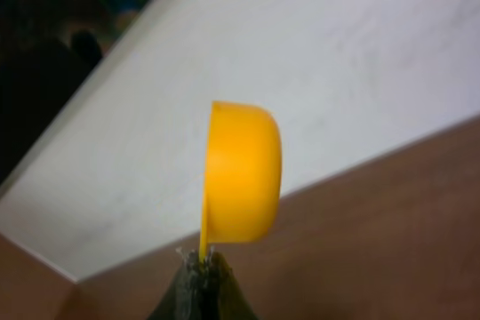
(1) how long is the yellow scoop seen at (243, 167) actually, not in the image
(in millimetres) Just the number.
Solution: 50
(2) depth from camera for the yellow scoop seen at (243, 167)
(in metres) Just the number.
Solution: 0.093
